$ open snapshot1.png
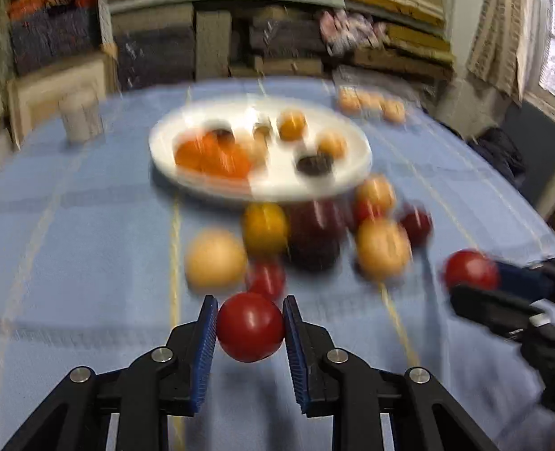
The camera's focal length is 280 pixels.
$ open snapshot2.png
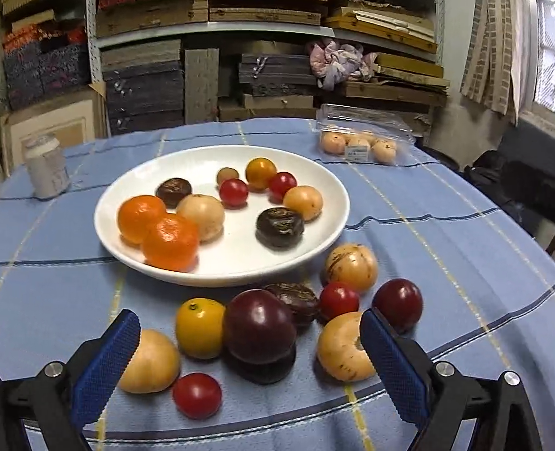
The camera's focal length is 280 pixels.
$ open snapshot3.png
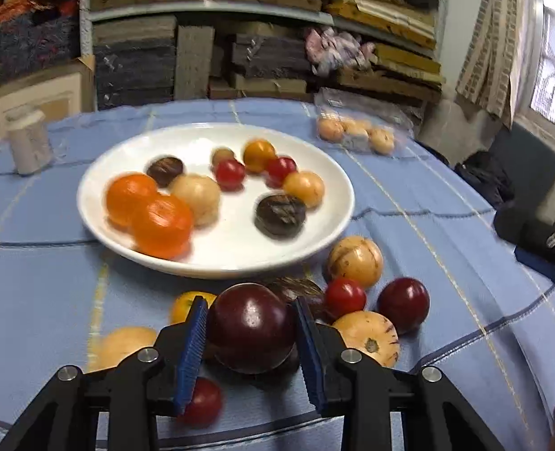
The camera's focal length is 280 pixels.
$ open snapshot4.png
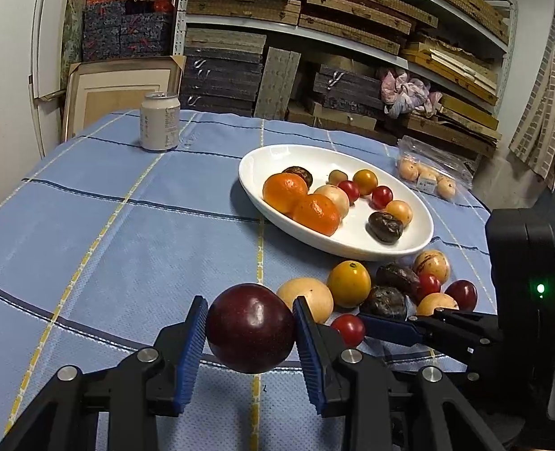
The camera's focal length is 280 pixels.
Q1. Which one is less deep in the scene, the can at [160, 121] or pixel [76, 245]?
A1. Pixel [76, 245].

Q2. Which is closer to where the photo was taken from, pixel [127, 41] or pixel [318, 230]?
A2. Pixel [318, 230].

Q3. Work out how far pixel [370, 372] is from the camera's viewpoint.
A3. ~6.9 cm.

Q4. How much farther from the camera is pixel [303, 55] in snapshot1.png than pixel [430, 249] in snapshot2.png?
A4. 92.9 cm.

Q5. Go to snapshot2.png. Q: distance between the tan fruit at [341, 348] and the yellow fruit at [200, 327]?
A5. ~8.2 cm.

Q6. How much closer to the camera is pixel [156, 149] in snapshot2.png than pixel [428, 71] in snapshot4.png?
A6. 70.9 cm.

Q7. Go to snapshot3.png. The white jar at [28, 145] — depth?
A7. ~24.2 cm.

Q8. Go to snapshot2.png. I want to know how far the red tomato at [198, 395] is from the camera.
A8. ~12.1 cm.

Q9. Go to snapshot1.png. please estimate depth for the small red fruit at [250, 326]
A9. ~10.3 cm.

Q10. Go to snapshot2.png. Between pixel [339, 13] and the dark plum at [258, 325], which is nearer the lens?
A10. The dark plum at [258, 325].

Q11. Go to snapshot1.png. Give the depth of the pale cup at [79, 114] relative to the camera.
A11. ~30.5 cm.

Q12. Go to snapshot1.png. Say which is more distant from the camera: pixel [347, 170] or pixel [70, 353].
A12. Pixel [347, 170].

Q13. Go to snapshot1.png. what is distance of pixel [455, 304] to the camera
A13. ~9.9 cm.

